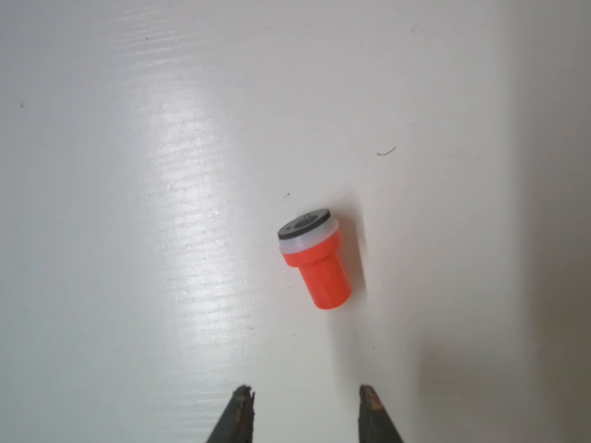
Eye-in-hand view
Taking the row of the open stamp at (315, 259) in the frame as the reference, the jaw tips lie below it.
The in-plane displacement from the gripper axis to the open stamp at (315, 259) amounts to 3mm right and 29mm up.
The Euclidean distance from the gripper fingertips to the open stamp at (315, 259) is 48mm.
